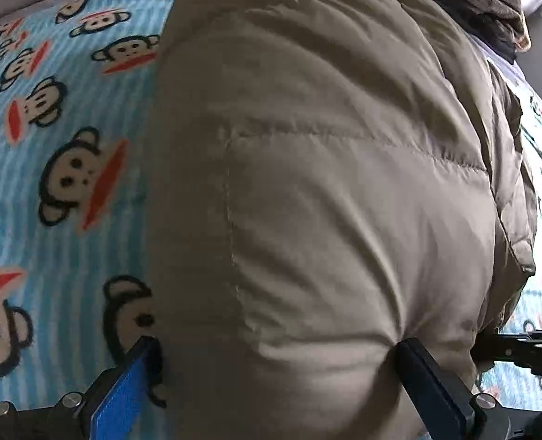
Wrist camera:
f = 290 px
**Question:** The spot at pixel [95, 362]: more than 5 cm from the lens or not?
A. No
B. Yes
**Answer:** B. Yes

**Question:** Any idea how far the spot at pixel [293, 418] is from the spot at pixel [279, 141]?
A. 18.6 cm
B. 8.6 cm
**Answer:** B. 8.6 cm

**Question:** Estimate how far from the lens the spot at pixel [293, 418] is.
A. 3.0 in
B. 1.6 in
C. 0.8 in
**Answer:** A. 3.0 in

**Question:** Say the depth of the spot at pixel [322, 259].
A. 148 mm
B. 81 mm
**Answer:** B. 81 mm

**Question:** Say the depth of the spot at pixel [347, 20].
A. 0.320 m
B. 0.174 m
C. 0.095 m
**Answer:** C. 0.095 m

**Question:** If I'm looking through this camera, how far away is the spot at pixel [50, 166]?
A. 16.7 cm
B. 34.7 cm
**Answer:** A. 16.7 cm

